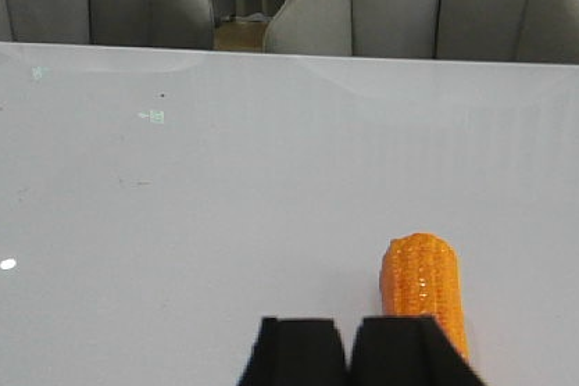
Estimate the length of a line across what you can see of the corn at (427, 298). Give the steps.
True span ≈ 4.4 cm
Opposite edges: (383, 304), (461, 295)
Span in pixels = √((461 − 383)² + (304 − 295)²) = 79 px
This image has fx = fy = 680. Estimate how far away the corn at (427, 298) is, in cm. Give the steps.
Depth = focal length × true span / span in pixels = 680 × 4.4 / 79 = 37.9 cm
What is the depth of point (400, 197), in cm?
55.1
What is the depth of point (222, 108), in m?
0.73
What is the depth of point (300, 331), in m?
0.12
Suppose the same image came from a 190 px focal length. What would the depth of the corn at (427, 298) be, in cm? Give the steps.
Depth = focal length × true span / span in pixels = 190 × 4.4 / 79 = 10.6 cm
